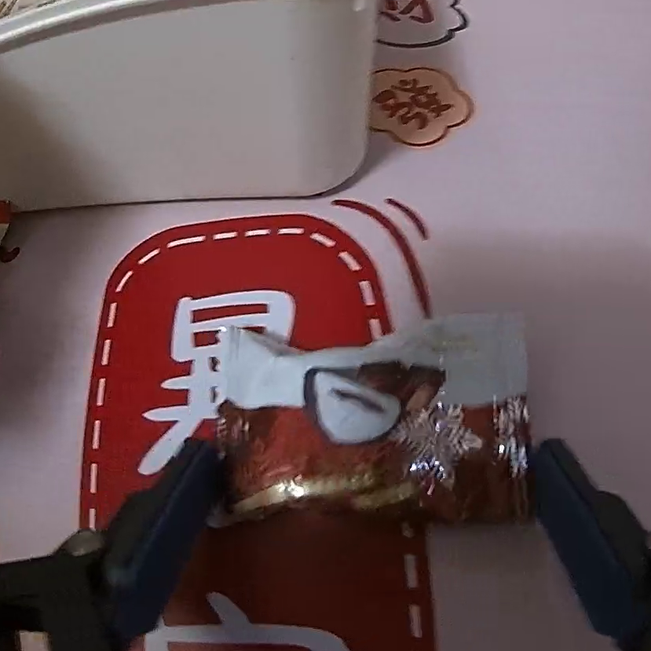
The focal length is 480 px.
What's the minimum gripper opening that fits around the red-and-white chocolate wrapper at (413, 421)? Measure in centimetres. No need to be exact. 4 centimetres
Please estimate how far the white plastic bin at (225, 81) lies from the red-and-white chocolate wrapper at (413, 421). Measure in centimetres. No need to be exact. 10 centimetres
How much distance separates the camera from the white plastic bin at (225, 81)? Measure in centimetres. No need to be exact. 11 centimetres
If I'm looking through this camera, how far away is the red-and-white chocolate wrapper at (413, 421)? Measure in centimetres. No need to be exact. 11 centimetres
